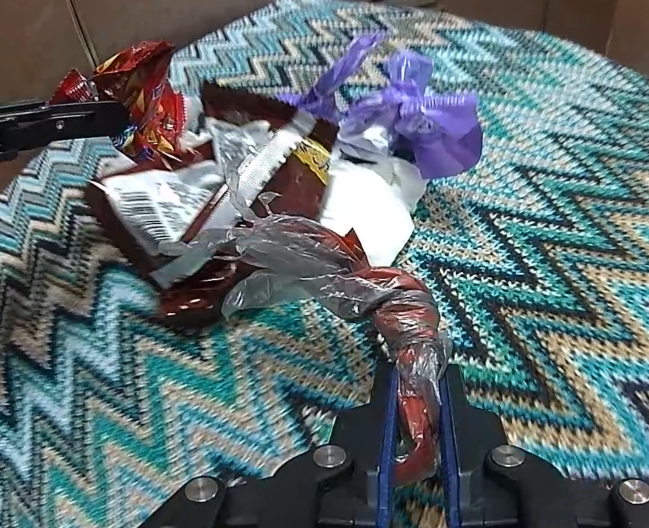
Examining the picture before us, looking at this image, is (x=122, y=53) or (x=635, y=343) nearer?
(x=635, y=343)

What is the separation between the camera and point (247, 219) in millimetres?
171

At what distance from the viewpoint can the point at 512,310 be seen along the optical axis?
0.159 metres

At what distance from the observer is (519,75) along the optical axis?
268 mm

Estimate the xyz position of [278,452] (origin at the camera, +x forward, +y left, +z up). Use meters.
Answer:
(0.147, 0.020, -0.071)

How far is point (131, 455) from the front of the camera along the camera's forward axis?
0.157m

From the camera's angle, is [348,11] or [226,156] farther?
[348,11]

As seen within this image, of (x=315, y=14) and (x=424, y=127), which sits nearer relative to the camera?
(x=424, y=127)

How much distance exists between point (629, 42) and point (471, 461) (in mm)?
1209

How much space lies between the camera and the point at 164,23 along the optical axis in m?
0.472

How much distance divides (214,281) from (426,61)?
16.0cm

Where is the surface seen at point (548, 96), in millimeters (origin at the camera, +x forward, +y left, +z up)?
(248, -154, 122)

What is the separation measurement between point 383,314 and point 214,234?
7.9cm

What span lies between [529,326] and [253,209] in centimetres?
12.4

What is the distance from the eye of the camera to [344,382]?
6.24 inches

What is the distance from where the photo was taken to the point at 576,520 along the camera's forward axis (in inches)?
2.00

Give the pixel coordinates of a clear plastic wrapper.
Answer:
(407, 328)

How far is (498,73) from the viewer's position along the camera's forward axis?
0.274 meters
